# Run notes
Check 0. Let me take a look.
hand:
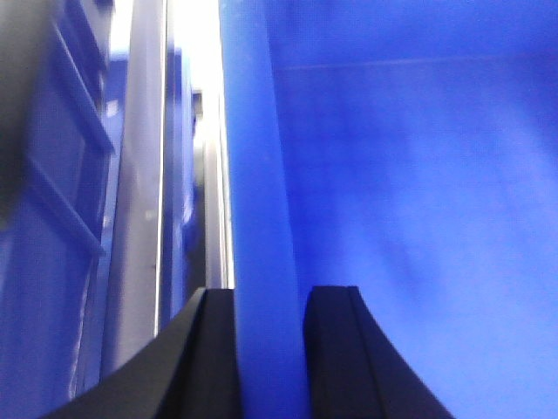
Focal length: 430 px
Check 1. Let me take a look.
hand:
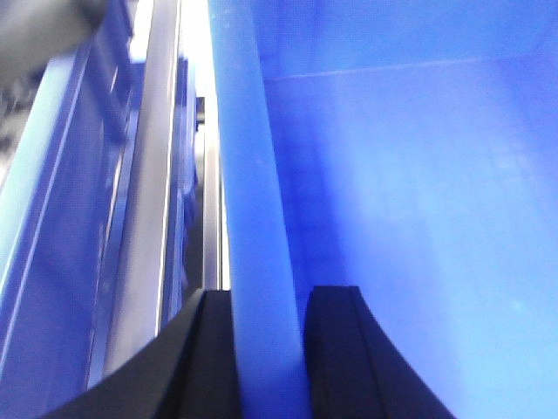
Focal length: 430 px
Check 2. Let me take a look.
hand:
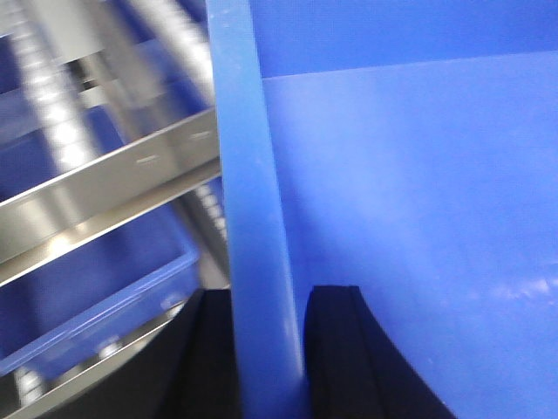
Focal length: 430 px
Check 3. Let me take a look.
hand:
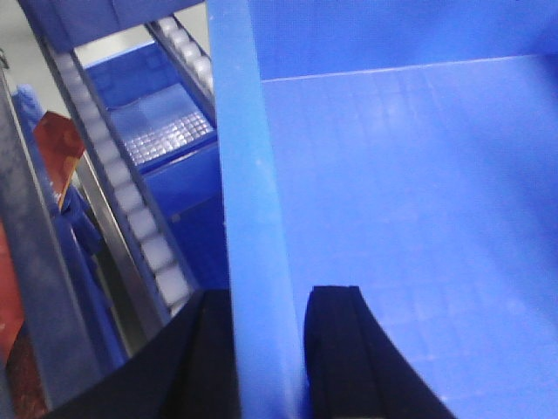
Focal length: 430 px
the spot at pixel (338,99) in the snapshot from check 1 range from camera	332 millimetres
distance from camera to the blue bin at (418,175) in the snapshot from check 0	285 millimetres
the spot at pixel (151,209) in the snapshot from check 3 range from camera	442 millimetres
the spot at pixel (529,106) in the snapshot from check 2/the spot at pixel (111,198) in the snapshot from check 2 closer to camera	the spot at pixel (529,106) in the snapshot from check 2
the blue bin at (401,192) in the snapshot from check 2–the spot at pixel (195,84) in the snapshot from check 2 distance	287 millimetres
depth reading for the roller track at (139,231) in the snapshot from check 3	431 millimetres
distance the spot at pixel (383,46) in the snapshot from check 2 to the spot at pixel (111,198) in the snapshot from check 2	282 millimetres
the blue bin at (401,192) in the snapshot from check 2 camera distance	297 millimetres
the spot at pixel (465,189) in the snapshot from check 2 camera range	302 millimetres
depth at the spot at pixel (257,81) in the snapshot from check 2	132 millimetres
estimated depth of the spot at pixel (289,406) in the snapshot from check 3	92 millimetres
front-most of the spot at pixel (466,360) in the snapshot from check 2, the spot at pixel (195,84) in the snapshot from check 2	the spot at pixel (466,360) in the snapshot from check 2
